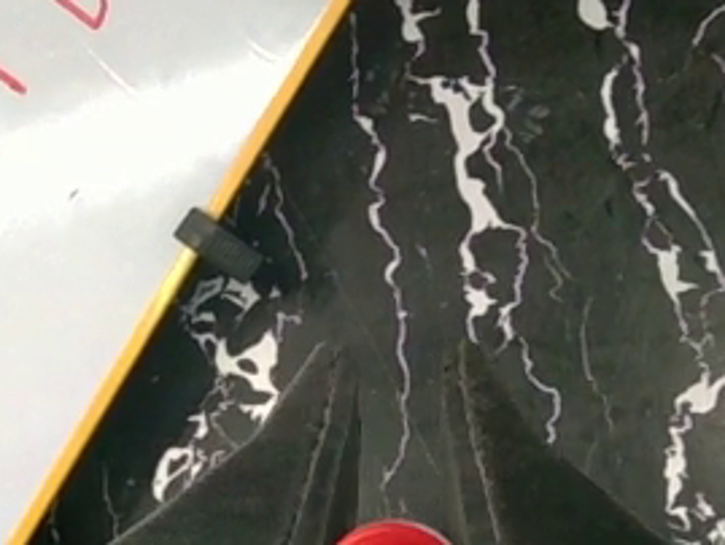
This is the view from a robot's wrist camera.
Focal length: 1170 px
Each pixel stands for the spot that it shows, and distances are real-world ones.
How long would a straight line from pixel <327, 58> to pixel <117, 1> be? No need to be exact.
approx. 8 centimetres
Distance from pixel <190, 44> to pixel <222, 433>? No need to be exact.
approx. 14 centimetres
How far back from the lens is pixel <459, 265>? No need to be exact.
approx. 40 centimetres
Pixel <440, 219>: less than 92 centimetres from camera? Yes or no?
yes
Please give distance of pixel <254, 106> from pixel <459, 265>. No need to be exact.
approx. 9 centimetres
